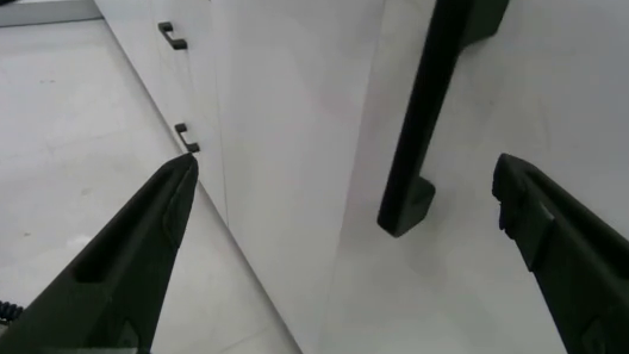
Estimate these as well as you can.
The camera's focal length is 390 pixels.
Weighing point (118, 92) against point (591, 81) for camera distance, the nearer is point (591, 81).
Relative to the camera, point (534, 82) sits at a depth of 16.3 centimetres.
From the lens, point (136, 107) is about 120.4 centimetres away.
Along the camera's viewing axis, point (266, 84) is 43.3 centimetres out.
Point (529, 289) sits 19.5 centimetres from the camera.
The distance between the lens and point (18, 217) is 88.7 centimetres.
